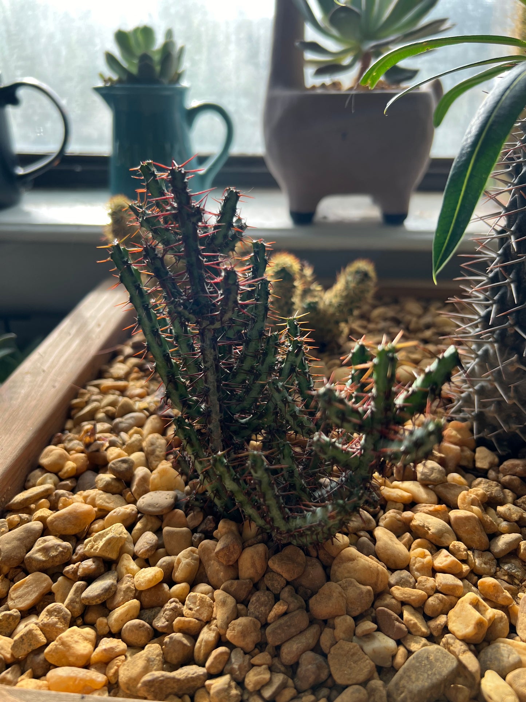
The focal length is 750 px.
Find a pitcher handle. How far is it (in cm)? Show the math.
Pixel: (224, 152)
Edge pixels: (209, 102), (211, 182)
Span in pixels = sqrt((211 - 209)^2 + (182 - 102)^2) = 80 px
Real span: about 6.0 cm
Distance = focal length * real span / span in pixels = 750 * 6.0 / 80 = 56.2 cm
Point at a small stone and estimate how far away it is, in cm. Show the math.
Pixel: (75, 680)
Edge pixels: (46, 679), (106, 682)
Span in pixels = sqrt((106 - 46)^2 + (682 - 679)^2) = 60 px
Real span: about 2.2 cm
Distance = focal length * real span / span in pixels = 750 * 2.2 / 60 = 27.5 cm
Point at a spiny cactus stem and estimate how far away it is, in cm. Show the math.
Pixel: (153, 333)
Edge pixels: (115, 242), (195, 416)
Span in pixels = sqrt((195 - 115)^2 + (416 - 242)^2) = 192 px
Real span: about 7.6 cm
Distance = focal length * real span / span in pixels = 750 * 7.6 / 192 = 29.7 cm
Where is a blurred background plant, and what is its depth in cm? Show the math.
Pixel: (144, 58)
Edge pixels: (105, 57), (182, 58)
Span in pixels = sqrt((182 - 105)^2 + (58 - 57)^2) = 77 px
Real span: about 5.5 cm
Distance = focal length * real span / span in pixels = 750 * 5.5 / 77 = 53.6 cm
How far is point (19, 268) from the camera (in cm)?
56.1
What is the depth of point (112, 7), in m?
0.630
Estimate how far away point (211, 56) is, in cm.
64.6
